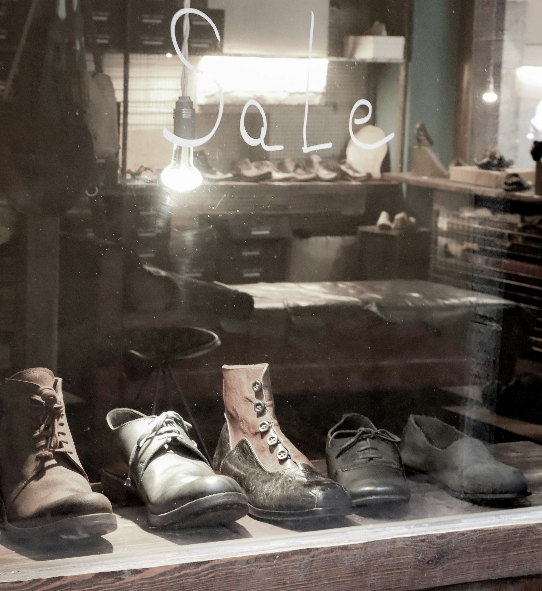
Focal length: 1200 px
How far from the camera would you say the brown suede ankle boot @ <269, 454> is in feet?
5.6 ft
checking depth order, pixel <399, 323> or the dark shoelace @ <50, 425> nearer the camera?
the dark shoelace @ <50, 425>
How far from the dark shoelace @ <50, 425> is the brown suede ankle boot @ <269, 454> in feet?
1.0 ft
